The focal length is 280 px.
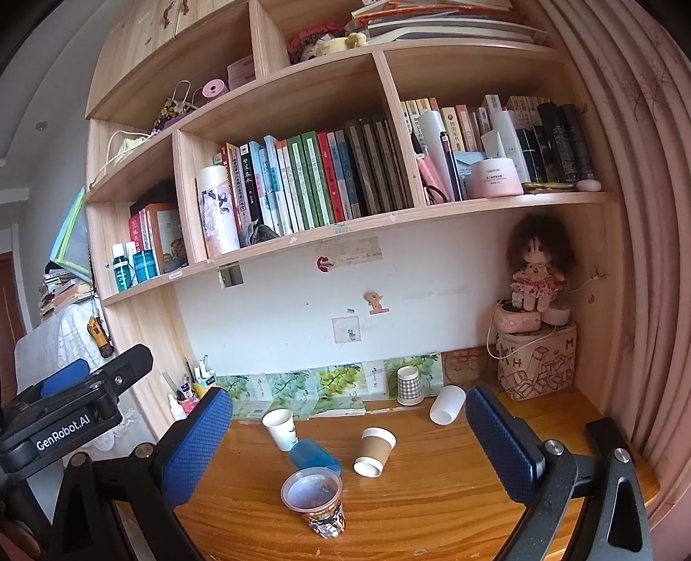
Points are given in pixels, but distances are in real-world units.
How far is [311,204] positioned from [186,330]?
2.075ft

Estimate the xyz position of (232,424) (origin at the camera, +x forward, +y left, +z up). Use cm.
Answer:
(69.3, 33.3, -41.3)

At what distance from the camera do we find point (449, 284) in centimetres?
66.0

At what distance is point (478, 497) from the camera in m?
0.314

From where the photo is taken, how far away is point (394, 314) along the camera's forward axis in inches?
27.46

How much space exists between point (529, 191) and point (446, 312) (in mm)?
400

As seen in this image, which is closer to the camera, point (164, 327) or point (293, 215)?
point (293, 215)

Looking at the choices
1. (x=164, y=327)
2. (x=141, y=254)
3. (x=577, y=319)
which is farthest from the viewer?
(x=164, y=327)

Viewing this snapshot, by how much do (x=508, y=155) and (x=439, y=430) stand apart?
22.33 inches

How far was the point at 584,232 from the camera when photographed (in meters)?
0.428

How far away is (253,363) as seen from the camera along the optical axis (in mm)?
797

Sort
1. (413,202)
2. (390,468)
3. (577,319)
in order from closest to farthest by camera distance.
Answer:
1. (413,202)
2. (390,468)
3. (577,319)

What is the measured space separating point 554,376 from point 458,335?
27.8 centimetres

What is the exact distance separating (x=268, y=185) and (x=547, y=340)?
0.682m

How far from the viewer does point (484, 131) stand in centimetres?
45.1

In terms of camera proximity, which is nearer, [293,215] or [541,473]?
[541,473]

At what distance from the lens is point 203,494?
0.408 metres

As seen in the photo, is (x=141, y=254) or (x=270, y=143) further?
(x=141, y=254)

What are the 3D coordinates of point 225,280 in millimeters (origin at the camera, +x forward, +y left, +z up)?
(770, 351, 6)

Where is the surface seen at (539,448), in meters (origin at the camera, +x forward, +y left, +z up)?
(0.060, -0.061, -0.051)

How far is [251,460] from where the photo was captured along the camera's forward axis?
525 millimetres

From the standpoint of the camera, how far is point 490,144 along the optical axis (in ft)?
1.356

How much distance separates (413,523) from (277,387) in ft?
1.925
